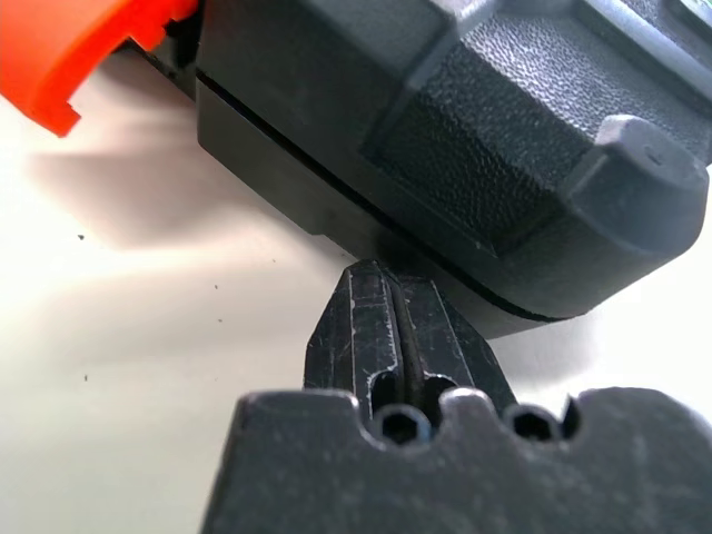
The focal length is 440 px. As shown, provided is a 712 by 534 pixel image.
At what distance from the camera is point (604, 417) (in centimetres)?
4.8

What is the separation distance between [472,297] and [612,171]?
0.033 meters

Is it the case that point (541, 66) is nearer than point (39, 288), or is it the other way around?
point (541, 66)

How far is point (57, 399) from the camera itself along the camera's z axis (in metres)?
0.087

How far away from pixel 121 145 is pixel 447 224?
3.44 inches

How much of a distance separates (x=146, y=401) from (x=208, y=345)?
1.7cm

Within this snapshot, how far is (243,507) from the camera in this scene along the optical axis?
40 millimetres

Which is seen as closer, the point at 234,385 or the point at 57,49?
the point at 57,49

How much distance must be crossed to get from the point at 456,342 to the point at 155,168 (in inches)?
3.51

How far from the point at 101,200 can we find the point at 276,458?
0.089 meters

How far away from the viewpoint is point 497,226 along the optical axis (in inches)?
2.93

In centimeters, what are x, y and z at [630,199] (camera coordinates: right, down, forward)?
(4.3, -1.0, 6.7)

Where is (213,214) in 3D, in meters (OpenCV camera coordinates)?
(-0.035, -0.013, 0.112)

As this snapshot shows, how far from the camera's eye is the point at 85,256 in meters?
0.100

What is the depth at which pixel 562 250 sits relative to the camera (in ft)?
0.233

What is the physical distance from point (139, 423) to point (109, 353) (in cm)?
1.6

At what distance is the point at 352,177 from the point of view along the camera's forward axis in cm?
8.4

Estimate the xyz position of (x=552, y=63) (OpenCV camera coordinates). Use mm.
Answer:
(32, -33, 70)

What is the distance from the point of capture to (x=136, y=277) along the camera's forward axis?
0.334 feet

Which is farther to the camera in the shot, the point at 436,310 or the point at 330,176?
the point at 330,176

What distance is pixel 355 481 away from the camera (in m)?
0.042
